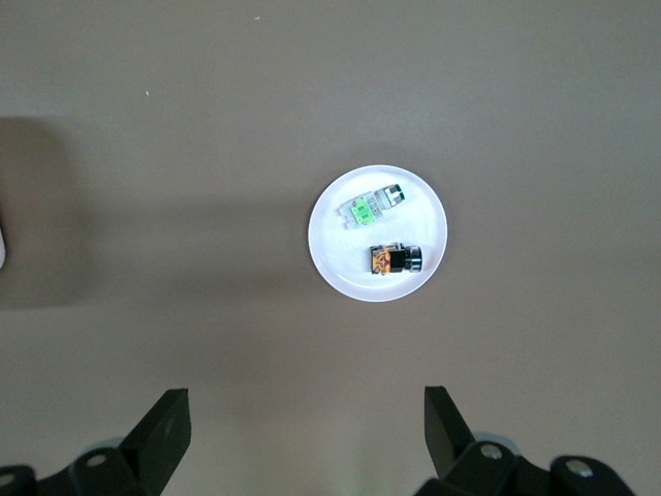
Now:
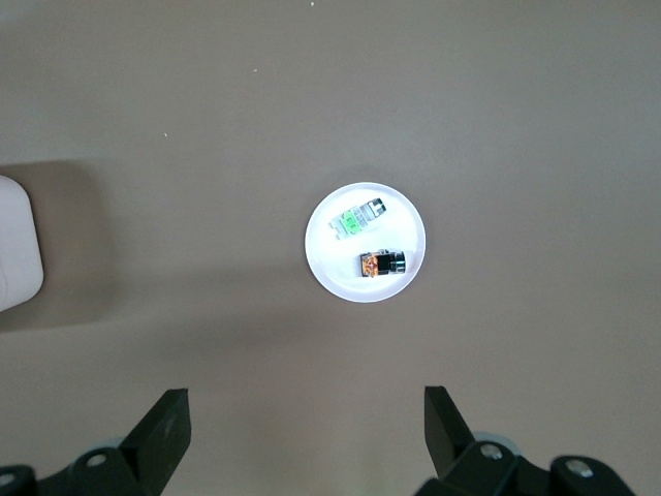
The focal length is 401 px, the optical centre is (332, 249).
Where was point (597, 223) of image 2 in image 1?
[643, 226]
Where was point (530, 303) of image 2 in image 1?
[555, 310]
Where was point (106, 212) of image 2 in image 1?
[78, 182]
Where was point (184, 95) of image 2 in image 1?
[170, 45]
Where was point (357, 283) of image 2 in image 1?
[366, 279]
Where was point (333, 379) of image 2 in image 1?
[331, 379]
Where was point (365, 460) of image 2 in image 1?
[360, 461]
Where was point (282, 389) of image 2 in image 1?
[275, 386]
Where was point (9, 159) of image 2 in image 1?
out of view
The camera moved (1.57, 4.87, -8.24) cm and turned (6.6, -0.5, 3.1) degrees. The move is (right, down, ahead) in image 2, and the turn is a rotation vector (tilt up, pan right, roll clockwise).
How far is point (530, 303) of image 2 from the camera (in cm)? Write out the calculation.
Same point in image 1: (555, 310)
Lens distortion: small
Corrected for the turn = (555, 310) rotated by (-6.6, 0.5, -3.1) degrees = (569, 346)
Parallax in y = 346 − 303 = 43 px
Pixels from centre = 346 − 249 = 97 px
Depth = (focal length × move down − pixels from centre × move ahead) ÷ parallax = (401 × 4.87 − 97 × (-8.24)) ÷ 43 = (1952.87 − (-799.28)) ÷ 43 = 2752.15 ÷ 43 = 64.0 cm
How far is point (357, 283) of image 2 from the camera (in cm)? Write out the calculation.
Same point in image 1: (366, 279)
Lens distortion: small
Corrected for the turn = (366, 279) rotated by (-6.6, 0.5, -3.1) degrees = (373, 324)
Parallax in y = 324 − 283 = 41 px
Pixels from centre = 324 − 249 = 75 px
Depth = (focal length × move down − pixels from centre × move ahead) ÷ parallax = (401 × 4.87 − 75 × (-8.24)) ÷ 41 = (1952.87 − (-618)) ÷ 41 = 2570.87 ÷ 41 = 62.7 cm
